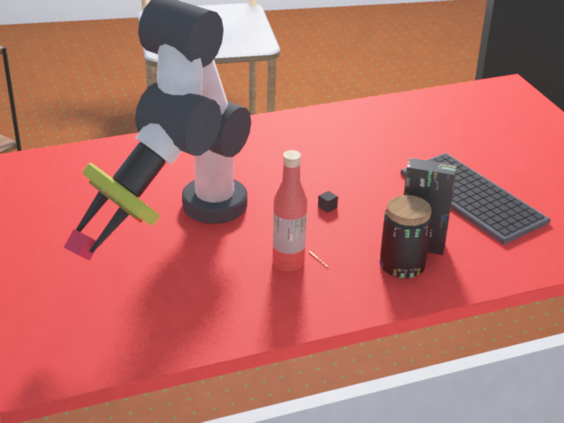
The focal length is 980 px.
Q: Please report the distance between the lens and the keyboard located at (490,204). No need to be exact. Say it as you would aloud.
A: one hundred ninety-five centimetres
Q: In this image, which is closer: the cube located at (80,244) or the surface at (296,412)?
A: the surface at (296,412)
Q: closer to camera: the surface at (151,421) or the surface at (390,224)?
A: the surface at (390,224)
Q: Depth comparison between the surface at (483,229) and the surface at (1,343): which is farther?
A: the surface at (483,229)
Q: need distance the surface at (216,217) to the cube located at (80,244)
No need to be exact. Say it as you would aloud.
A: thirty-five centimetres
